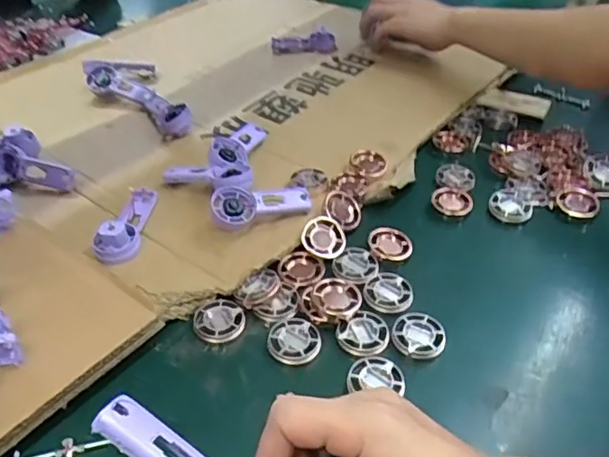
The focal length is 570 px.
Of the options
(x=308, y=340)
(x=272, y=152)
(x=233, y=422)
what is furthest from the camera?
(x=272, y=152)

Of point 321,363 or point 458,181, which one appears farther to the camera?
point 458,181

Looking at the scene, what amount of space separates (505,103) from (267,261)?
1.295 ft

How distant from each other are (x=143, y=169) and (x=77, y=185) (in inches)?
2.71

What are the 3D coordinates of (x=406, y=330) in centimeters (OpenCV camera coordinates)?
(7.8, 7.8, 43.7)

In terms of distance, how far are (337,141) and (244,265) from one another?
234 mm

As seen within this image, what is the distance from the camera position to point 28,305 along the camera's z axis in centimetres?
44.0

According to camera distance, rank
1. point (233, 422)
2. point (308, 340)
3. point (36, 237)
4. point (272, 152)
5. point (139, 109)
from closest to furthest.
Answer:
point (233, 422), point (308, 340), point (36, 237), point (272, 152), point (139, 109)

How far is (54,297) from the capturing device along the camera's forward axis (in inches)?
17.48

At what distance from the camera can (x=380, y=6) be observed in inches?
29.19

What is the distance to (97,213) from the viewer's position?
0.54 metres

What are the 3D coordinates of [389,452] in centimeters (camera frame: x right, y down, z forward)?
(3.7, 9.7, 24.6)

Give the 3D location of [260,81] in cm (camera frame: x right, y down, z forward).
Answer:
(-6.1, -20.2, 78.0)

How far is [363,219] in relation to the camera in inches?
21.16

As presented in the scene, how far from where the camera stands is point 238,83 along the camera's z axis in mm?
772

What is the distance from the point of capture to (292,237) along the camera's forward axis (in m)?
0.52

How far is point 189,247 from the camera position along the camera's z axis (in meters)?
0.51

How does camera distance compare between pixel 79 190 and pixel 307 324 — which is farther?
pixel 79 190

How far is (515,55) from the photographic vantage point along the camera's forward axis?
62.7cm

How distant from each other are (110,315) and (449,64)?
1.773 feet

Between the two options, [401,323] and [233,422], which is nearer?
[233,422]

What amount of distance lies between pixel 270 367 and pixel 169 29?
2.189 feet

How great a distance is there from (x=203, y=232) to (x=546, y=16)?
0.41 m
